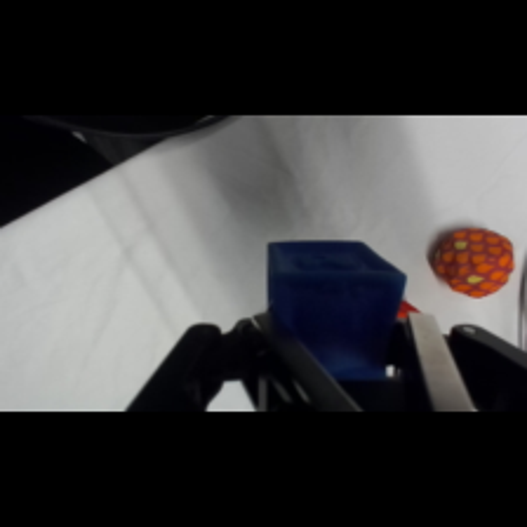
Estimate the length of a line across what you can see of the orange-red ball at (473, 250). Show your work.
Actual span ≈ 6.7 cm
Endpoints: (459, 290), (482, 228)
Span in pixels = √((482 − 459)² + (290 − 228)²) = 66 px
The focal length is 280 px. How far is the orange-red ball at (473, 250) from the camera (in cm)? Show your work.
Depth = focal length × actual span / span in pixels = 280 × 6.7 / 66 = 28.4 cm
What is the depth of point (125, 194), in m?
0.31
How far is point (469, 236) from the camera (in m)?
0.29
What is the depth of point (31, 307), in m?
0.34
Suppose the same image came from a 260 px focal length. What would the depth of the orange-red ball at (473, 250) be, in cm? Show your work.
Depth = focal length × actual span / span in pixels = 260 × 6.7 / 66 = 26.4 cm
